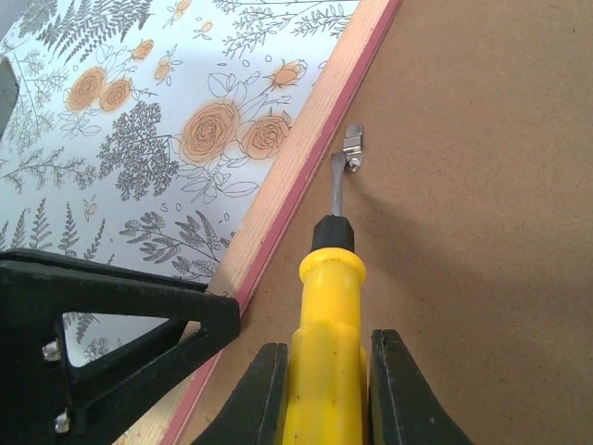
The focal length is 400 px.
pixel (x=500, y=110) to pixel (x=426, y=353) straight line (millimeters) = 92
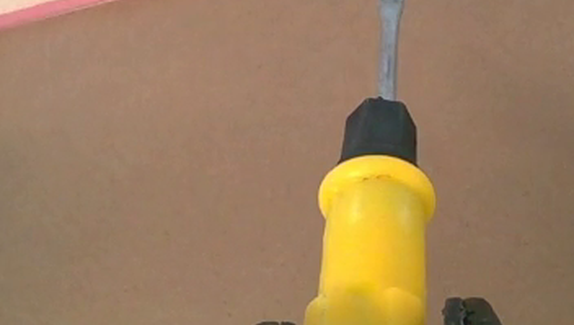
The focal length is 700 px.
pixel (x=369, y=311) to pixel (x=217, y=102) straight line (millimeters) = 162
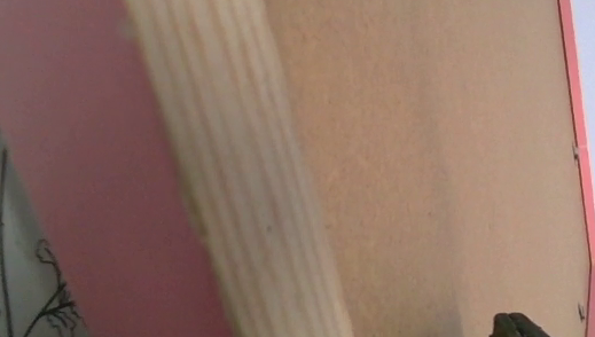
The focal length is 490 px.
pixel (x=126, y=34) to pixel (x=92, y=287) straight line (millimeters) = 29
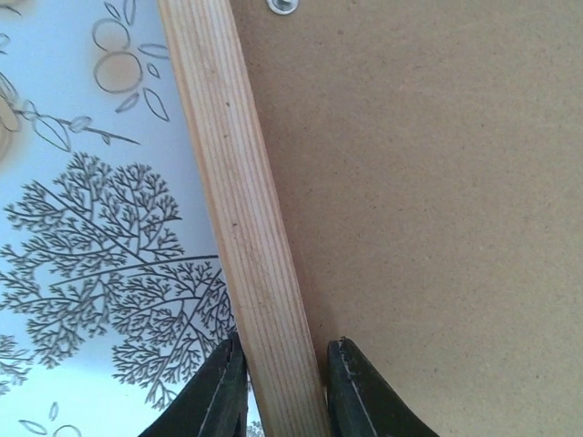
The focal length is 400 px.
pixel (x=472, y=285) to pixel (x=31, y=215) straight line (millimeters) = 127
